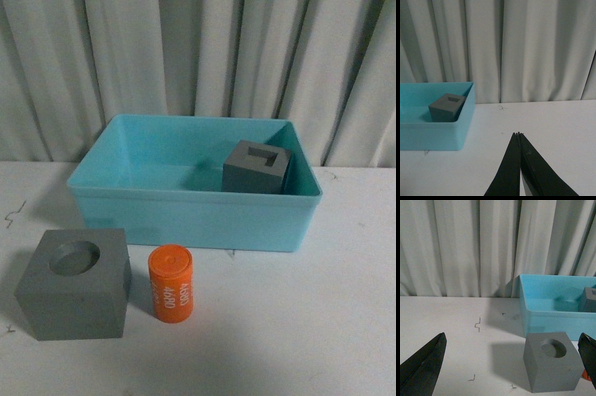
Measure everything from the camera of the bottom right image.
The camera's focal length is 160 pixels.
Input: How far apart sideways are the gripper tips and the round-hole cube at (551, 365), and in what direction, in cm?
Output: 9.5 cm right
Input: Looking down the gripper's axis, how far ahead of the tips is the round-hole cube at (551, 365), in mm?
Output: Around 117 mm
